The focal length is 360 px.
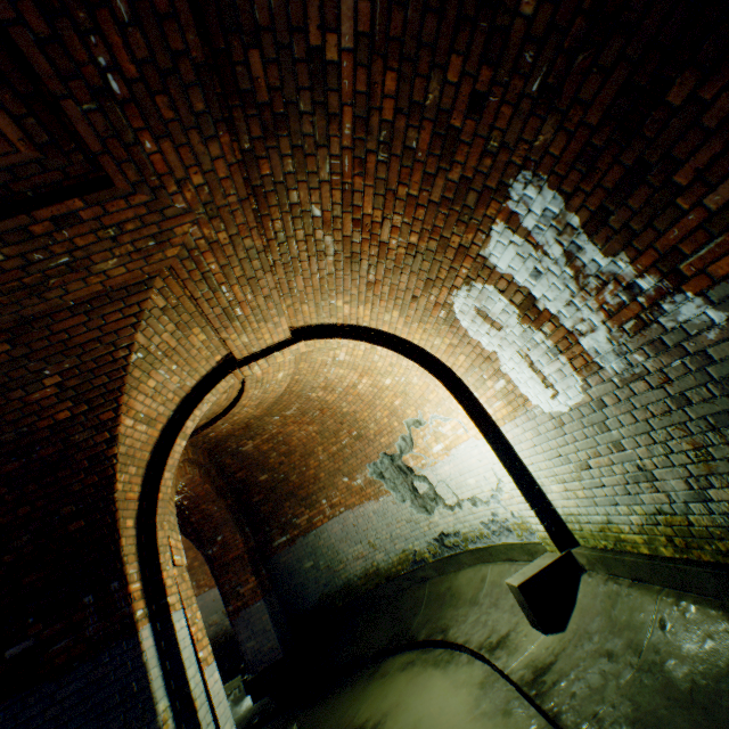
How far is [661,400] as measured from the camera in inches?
99.0

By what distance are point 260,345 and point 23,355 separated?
2.39 metres

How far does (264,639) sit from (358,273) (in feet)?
24.3

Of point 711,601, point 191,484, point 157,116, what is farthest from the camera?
point 191,484

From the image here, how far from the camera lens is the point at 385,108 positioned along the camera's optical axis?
246cm

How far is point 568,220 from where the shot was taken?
2.44 meters

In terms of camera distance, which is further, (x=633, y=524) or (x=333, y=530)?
(x=333, y=530)

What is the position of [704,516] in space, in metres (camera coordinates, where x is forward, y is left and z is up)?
(2.61, -2.43, -1.09)

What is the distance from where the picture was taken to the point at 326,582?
809cm

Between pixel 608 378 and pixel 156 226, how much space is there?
12.0 feet

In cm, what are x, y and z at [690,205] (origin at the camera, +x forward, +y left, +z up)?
(186, -166, 81)

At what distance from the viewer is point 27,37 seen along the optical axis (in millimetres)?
1661

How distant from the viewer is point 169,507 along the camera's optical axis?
484 cm

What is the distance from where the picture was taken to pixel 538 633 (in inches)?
160

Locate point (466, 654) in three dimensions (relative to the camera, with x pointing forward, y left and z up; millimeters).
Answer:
(4852, -1357, -3859)

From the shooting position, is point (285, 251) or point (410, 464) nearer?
point (285, 251)

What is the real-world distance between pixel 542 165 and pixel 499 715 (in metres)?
4.78

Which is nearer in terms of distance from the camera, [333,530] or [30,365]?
[30,365]

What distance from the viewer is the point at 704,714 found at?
89.7 inches

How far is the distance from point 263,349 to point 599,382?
3.97 meters

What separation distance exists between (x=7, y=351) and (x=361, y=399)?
523 centimetres

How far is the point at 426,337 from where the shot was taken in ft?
16.0

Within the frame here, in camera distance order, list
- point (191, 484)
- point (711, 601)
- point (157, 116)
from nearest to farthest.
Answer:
point (157, 116)
point (711, 601)
point (191, 484)
